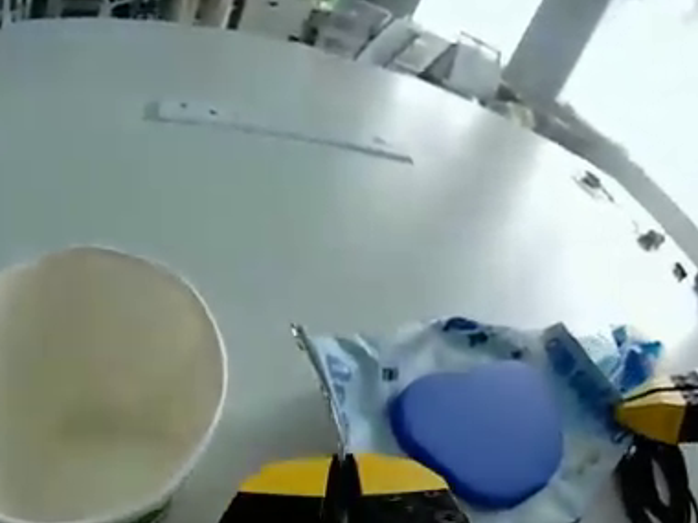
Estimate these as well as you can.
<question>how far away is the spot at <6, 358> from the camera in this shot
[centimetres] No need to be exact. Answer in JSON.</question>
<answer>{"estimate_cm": 7}</answer>
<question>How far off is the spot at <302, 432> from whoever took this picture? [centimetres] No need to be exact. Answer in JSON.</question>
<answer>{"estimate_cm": 15}</answer>
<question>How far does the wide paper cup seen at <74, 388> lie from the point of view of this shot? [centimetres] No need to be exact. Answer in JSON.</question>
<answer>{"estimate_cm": 9}</answer>
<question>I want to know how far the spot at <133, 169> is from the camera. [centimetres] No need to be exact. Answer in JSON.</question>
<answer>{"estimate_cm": 25}</answer>
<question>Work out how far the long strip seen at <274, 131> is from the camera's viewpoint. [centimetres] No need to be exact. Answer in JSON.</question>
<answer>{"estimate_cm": 37}</answer>
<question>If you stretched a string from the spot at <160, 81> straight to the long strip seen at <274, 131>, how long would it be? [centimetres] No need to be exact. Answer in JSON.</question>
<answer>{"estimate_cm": 17}</answer>
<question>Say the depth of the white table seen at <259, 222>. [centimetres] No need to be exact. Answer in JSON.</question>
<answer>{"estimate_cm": 25}</answer>
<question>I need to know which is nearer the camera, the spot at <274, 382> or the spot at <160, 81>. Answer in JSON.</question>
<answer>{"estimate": "spot at <274, 382>"}</answer>
